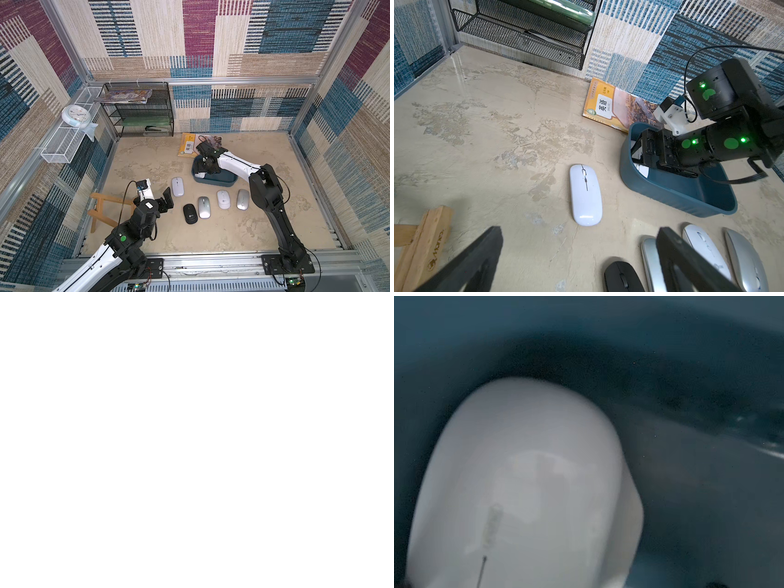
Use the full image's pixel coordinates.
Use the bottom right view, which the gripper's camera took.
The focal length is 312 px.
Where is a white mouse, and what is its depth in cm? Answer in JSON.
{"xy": [518, 511], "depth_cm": 7.9}
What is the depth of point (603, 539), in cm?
8.2
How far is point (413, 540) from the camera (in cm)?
9.0
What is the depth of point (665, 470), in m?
0.103
